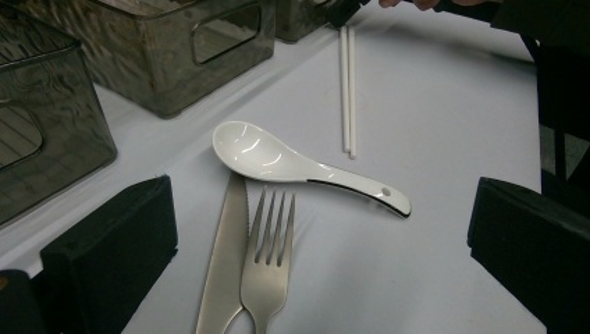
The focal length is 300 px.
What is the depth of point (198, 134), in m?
0.227
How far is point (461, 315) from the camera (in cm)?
15.4
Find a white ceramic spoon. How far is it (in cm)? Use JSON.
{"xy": [248, 149], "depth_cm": 20.4}
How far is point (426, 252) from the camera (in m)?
0.177
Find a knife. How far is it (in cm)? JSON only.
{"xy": [220, 302], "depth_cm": 14.3}
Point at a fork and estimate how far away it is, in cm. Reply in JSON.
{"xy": [267, 262], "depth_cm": 16.1}
